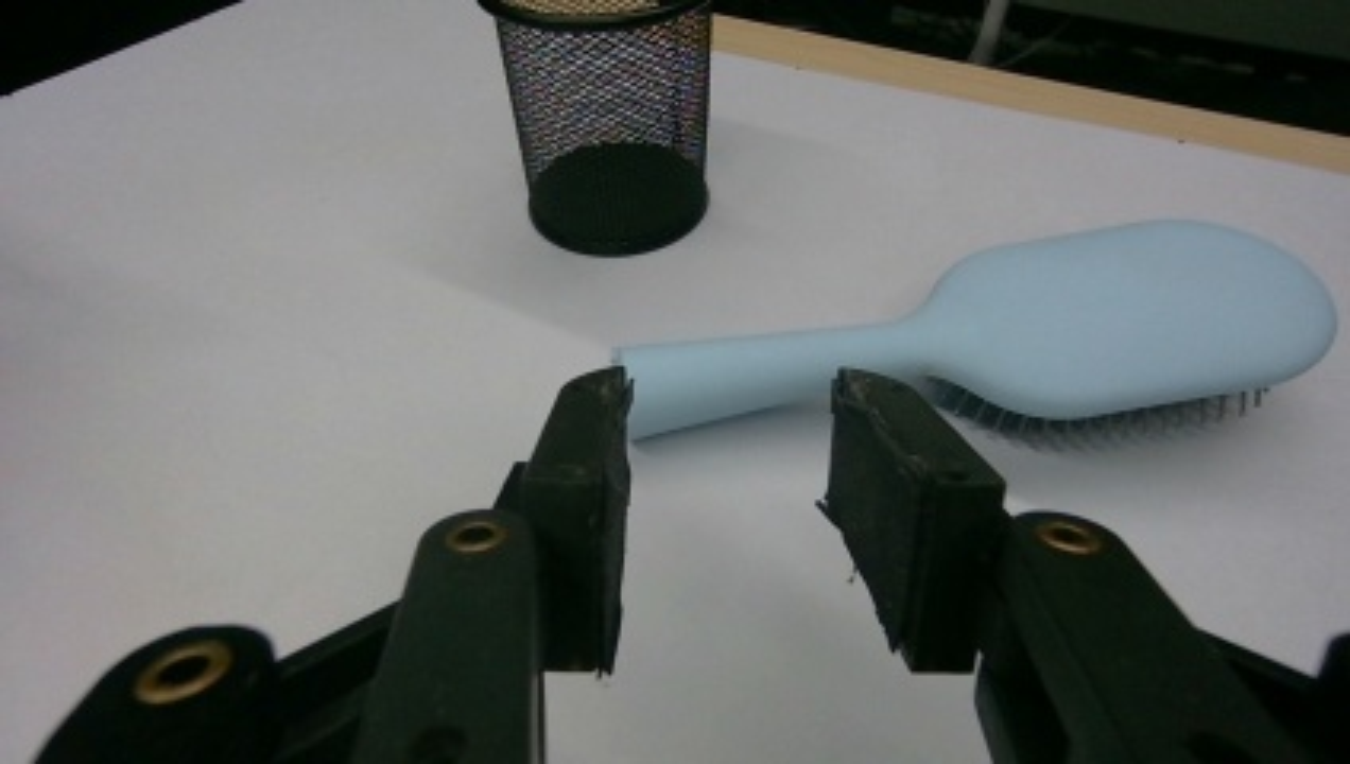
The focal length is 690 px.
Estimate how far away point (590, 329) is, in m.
0.267
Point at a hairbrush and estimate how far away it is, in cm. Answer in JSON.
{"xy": [1033, 326], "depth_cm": 20.9}
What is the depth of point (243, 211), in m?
0.327
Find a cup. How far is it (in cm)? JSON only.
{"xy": [616, 122], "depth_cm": 25.2}
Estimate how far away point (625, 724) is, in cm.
17.3
